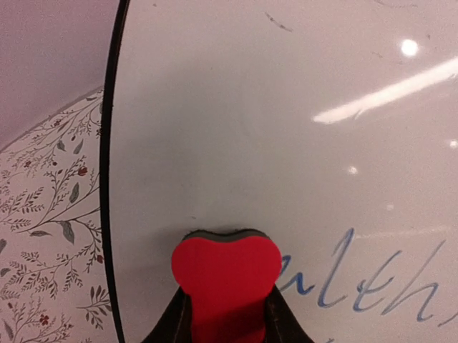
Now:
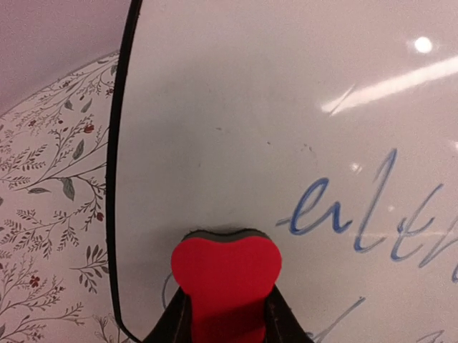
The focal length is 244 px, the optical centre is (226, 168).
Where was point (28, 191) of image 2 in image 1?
[30, 234]
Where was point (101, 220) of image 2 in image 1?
[101, 262]
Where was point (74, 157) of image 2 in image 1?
[71, 200]
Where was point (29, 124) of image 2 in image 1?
[25, 165]
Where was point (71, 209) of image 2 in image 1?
[73, 252]
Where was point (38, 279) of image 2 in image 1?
[47, 317]
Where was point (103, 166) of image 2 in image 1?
[99, 209]
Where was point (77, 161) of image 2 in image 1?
[74, 205]
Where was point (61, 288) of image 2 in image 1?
[69, 325]
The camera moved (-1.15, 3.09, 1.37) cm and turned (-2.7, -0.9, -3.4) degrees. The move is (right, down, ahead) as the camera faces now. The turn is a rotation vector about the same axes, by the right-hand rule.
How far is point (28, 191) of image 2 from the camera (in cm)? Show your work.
Match in image 1: (30, 234)
Lens distortion: too large to triangulate
Estimated depth ≈ 23.6 cm
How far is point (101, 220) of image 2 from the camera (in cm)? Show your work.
Match in image 1: (101, 262)
Lens distortion: too large to triangulate
Estimated depth ≈ 22.1 cm
